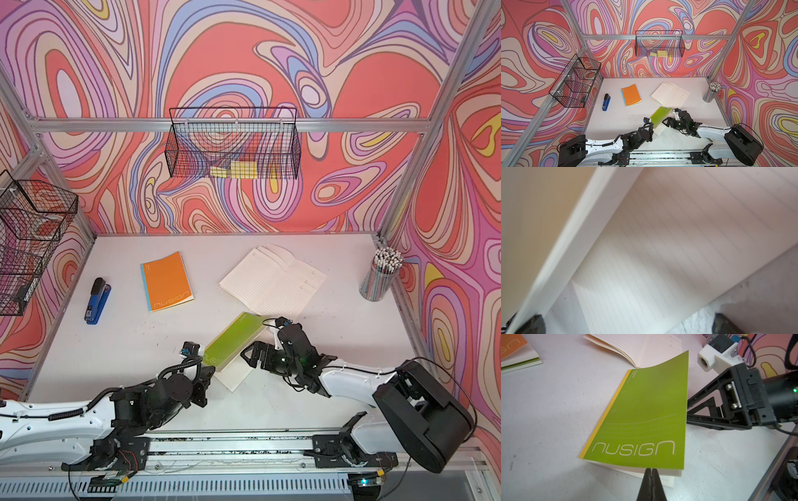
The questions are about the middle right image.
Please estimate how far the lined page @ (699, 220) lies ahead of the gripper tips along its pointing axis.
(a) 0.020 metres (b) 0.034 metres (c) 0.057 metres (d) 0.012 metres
b
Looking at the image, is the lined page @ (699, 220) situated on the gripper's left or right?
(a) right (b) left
a
